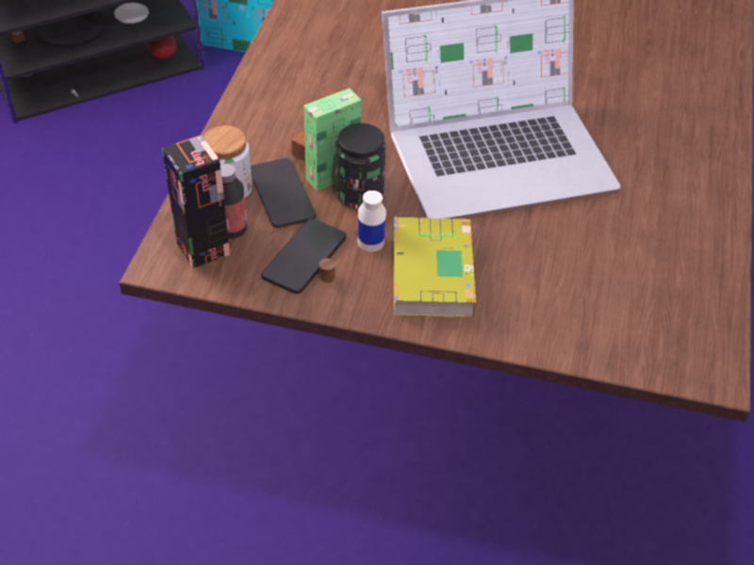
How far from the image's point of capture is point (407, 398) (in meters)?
2.430

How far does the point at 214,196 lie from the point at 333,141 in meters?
0.257

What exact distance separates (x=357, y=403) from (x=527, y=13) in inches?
37.20

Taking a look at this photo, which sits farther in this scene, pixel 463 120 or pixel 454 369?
pixel 454 369

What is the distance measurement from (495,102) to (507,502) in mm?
836

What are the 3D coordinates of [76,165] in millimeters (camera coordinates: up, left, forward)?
(317, 812, 2925)

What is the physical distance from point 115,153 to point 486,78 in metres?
1.348

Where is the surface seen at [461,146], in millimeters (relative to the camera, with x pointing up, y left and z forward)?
(245, -152, 1949)

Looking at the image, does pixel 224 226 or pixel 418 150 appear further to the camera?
pixel 418 150

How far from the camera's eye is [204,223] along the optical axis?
169.1cm

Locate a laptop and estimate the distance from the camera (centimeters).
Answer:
[488,106], 199.9 centimeters

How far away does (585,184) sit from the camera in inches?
74.49

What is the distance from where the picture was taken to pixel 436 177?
1893mm

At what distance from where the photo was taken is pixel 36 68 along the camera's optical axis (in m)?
2.961

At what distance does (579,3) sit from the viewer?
229.4cm

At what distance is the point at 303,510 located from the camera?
223.1 centimetres

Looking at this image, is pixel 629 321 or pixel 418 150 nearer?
pixel 629 321

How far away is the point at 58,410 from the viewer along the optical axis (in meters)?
2.383
